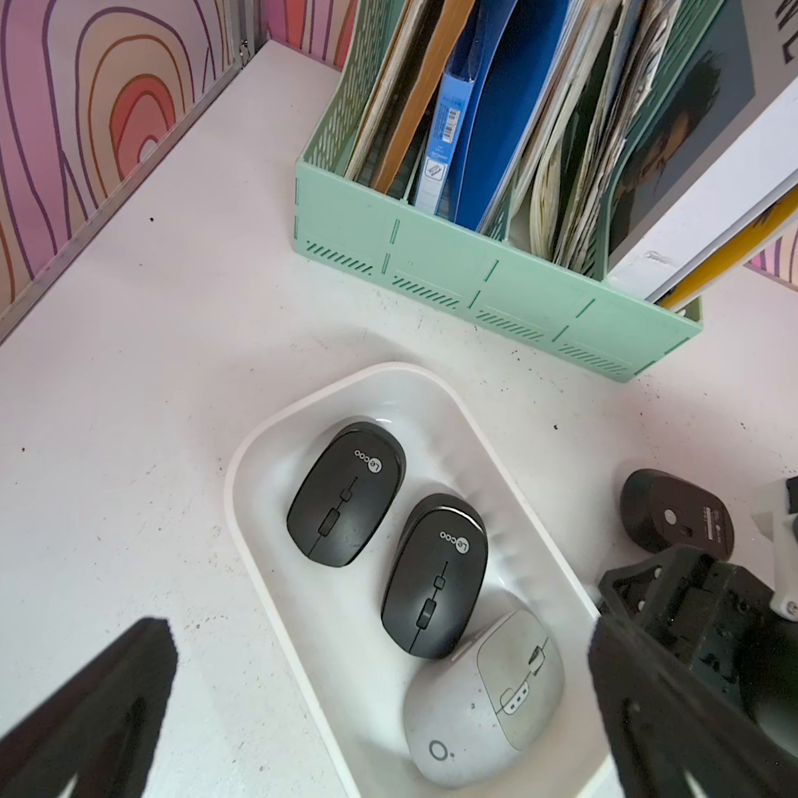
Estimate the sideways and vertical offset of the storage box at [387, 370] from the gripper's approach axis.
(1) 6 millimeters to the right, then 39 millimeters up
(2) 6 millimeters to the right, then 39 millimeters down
2
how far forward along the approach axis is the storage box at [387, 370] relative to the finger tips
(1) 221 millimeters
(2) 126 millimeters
1
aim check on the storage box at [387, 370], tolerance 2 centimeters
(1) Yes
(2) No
2
